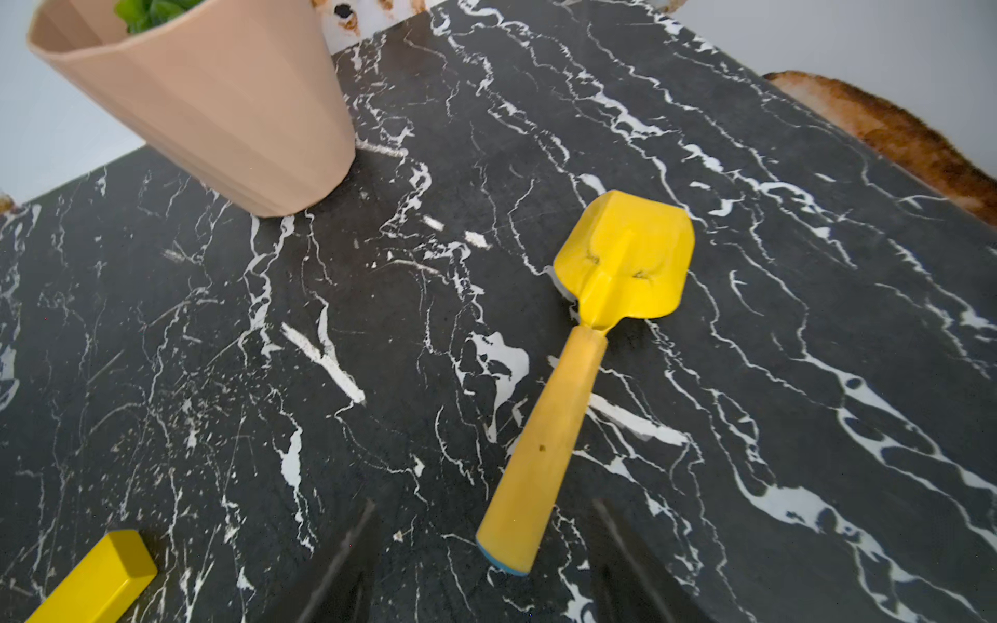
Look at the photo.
Prompt: Specify the displacement of the fingertips to the yellow toy shovel, resolved along the gripper's left-right, up-down and forward-back axes.
1. left by 6.8 cm, up by 3.1 cm and forward by 10.8 cm 2. right by 6.8 cm, up by 3.1 cm and forward by 10.8 cm 3. left by 6.8 cm, down by 3.1 cm and forward by 10.8 cm 4. right by 6.8 cm, down by 3.1 cm and forward by 10.8 cm
Response: 2. right by 6.8 cm, up by 3.1 cm and forward by 10.8 cm

Prompt: Do you need to move left to be aligned with the yellow block @ (x=112, y=574)?
1. No 2. Yes
Response: 2. Yes

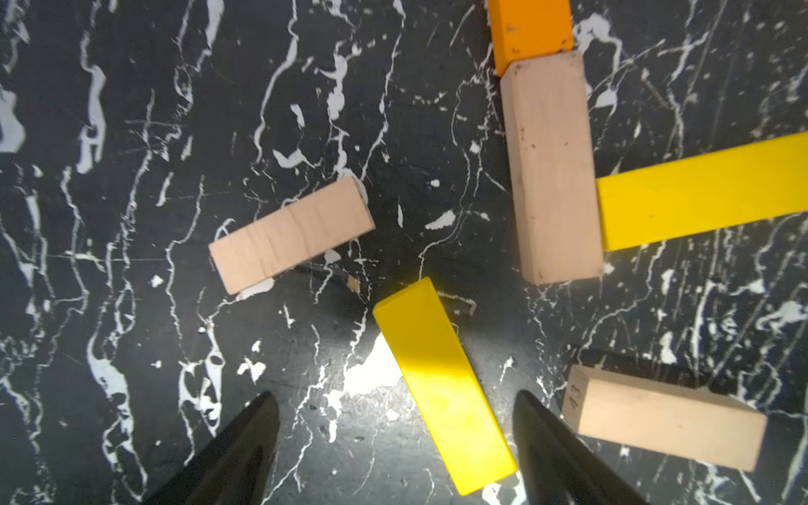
Prompt: Specify the displacement of the fingertips to the yellow block @ (x=410, y=314), resolved along the gripper's left-right, up-down and forward-back axes. I need it in cm.
Response: Right by 0.6 cm, up by 0.9 cm and forward by 3.3 cm.

